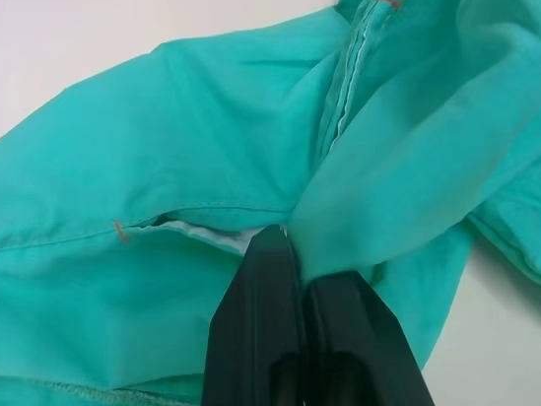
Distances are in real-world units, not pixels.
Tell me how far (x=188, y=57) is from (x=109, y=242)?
2.89 inches

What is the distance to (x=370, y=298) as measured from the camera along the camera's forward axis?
0.216 feet

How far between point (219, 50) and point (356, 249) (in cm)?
10.1

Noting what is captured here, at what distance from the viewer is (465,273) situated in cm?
12.5

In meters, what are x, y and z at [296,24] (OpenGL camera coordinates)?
(0.010, 0.072, -0.155)

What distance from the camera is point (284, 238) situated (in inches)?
2.86

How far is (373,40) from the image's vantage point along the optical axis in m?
0.109

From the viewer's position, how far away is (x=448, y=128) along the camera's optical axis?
6.9 cm

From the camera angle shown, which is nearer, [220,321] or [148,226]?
[220,321]

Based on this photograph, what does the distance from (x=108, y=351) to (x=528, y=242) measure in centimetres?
12.0

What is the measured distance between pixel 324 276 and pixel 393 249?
0.014 metres

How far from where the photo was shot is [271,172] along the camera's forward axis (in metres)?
0.112

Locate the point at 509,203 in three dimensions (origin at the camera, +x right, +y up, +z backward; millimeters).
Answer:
(68, 0, -112)

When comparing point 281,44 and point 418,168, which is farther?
point 281,44

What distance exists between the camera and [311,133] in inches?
4.62

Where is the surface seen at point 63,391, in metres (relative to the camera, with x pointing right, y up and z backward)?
(-0.056, -0.051, -0.102)

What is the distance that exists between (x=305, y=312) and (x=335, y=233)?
15 millimetres

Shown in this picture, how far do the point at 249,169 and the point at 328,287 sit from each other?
0.056 m

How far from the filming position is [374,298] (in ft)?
0.216

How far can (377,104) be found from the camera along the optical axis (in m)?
0.101
